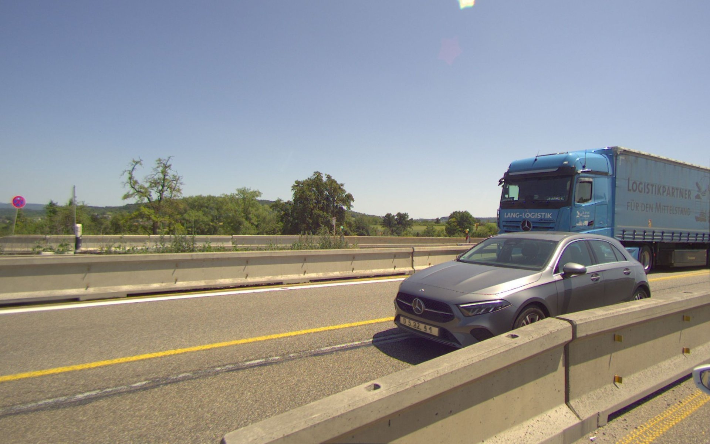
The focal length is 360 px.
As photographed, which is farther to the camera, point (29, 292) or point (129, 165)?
point (129, 165)

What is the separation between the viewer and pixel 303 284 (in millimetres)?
8691

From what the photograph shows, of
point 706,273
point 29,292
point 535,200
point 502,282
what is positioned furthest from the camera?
point 706,273

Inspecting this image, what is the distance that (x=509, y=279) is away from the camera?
170 inches

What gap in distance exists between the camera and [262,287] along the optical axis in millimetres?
8199

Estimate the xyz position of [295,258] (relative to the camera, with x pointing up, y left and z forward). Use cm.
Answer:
(-82, 159, 929)

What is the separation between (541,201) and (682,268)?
747 cm

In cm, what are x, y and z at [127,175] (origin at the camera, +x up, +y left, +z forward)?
(502, 2433, 3845)

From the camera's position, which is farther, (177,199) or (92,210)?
(92,210)

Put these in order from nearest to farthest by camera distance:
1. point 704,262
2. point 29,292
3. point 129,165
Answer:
1. point 29,292
2. point 704,262
3. point 129,165

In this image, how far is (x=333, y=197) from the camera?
200 ft

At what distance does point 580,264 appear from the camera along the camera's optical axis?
15.2ft

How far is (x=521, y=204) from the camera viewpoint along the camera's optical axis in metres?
11.6

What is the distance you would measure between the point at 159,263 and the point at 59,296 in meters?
1.69

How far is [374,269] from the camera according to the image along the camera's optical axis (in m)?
10.6

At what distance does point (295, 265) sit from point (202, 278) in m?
2.26

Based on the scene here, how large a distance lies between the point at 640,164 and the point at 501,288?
11929 millimetres

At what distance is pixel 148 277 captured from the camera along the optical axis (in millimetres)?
7435

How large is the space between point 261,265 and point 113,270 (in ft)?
9.75

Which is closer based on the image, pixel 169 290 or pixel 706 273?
pixel 169 290

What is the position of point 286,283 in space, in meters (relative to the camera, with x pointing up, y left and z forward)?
(-1.38, 1.74, 8.91)

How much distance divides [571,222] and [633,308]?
813 cm

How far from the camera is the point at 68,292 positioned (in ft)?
21.6
